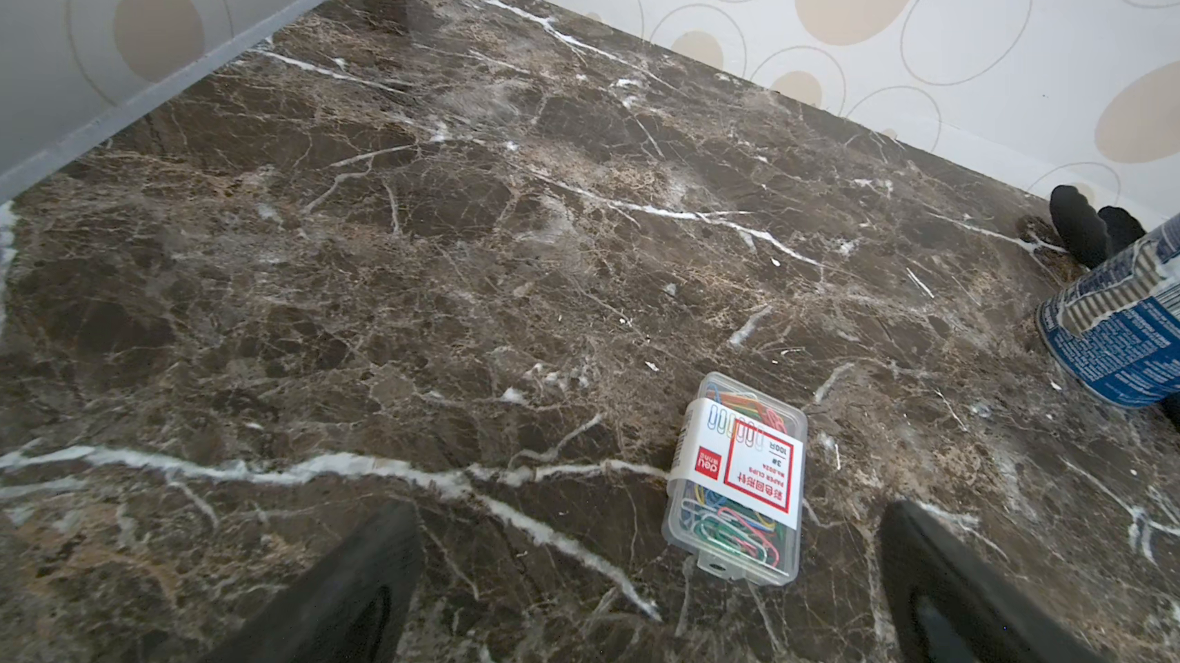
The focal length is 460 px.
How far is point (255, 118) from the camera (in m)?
0.261
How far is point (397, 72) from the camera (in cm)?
31.7
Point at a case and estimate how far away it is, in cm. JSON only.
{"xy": [739, 475], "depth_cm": 18.9}
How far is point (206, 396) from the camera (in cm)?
17.6
